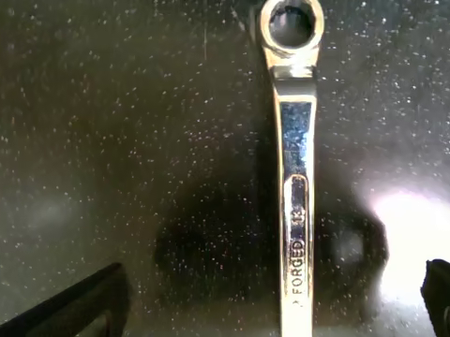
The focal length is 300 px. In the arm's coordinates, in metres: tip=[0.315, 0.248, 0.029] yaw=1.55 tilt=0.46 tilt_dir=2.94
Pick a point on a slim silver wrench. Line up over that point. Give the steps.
Slim silver wrench: pixel (292, 18)
Spot straight below the gripper: (269, 260)
Offset right in the picture: about 0.007 m
Offset up in the picture: about 0.091 m
Picture right, in the arm's axes = (cos(yaw), sin(yaw)) = (cos(1.55), sin(1.55)) = (0.021, 1.000)
Picture up, in the arm's axes = (-sin(yaw), cos(yaw)) = (-1.000, 0.021)
Move = offset right * picture right + offset up * picture up = 0.007 * (0.021, 1.000) + 0.091 * (-1.000, 0.021) = (-0.091, 0.009) m
Goal = tip + move = (0.315, 0.248) + (-0.091, 0.009) = (0.224, 0.257) m
Distance to move = sqrt((-0.091)^2 + 0.009^2) = 0.091 m
Lined up already (within 0.02 m)? 0.091 >= 0.02, so no
